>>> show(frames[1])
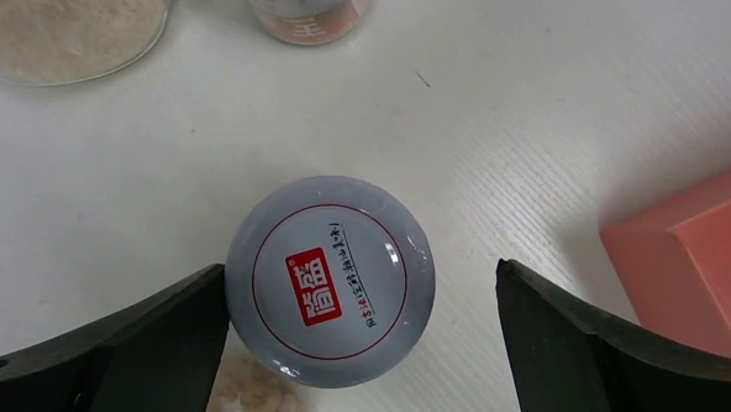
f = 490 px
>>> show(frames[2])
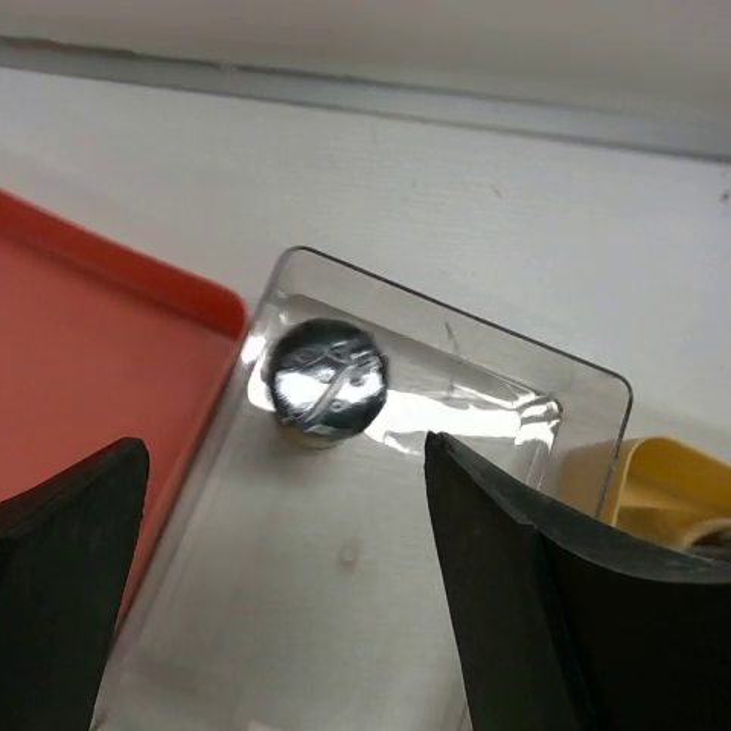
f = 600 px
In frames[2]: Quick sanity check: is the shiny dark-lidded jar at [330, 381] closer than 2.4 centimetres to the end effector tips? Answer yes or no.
No.

